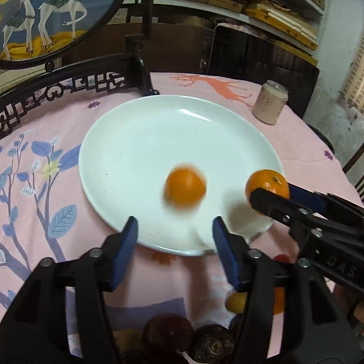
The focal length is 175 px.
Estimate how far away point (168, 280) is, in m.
0.137
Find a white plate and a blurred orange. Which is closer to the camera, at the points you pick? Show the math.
White plate: pixel (128, 153), depth ≈ 22.1 cm
Blurred orange: pixel (184, 189), depth ≈ 16.2 cm
Compare the depths: 16.2 < 22.1
Closer to the camera: blurred orange
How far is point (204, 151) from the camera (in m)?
0.244
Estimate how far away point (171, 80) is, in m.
0.413
